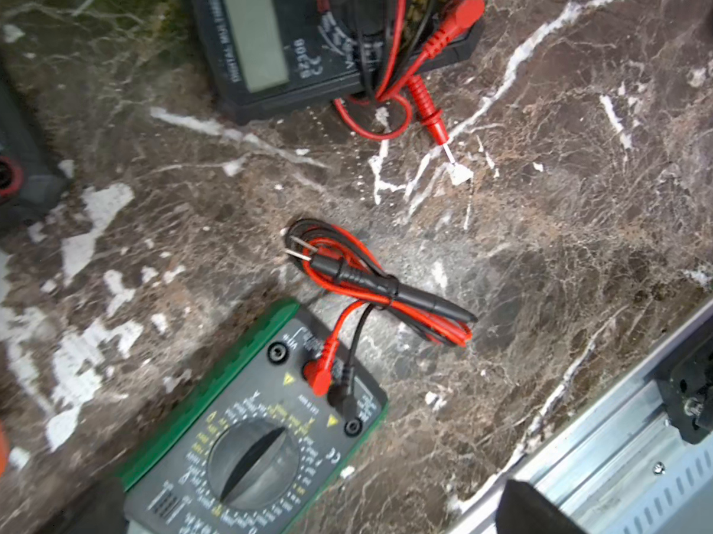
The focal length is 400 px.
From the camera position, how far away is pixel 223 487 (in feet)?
0.582

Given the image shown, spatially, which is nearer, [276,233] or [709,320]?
[276,233]

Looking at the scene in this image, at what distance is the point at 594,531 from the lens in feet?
1.024

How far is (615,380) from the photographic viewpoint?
30.3cm

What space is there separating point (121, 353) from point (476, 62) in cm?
23.3

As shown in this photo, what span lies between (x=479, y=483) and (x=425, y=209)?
174 millimetres

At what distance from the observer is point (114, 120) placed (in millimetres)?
165

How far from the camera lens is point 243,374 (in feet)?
0.571

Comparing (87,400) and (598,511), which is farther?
(598,511)

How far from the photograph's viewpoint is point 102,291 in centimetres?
17.0

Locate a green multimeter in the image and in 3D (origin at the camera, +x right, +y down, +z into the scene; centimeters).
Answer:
(246, 464), at (-5.2, 8.6, 17.8)

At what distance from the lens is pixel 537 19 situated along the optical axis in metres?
0.241

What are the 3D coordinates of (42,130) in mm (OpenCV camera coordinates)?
(-133, -54, 154)

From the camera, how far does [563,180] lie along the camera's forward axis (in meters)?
0.263

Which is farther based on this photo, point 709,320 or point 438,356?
point 709,320

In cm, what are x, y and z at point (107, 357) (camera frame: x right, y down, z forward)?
(-11.9, 4.0, 17.4)

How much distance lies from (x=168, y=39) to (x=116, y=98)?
1.33 inches

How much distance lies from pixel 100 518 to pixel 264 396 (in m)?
0.104
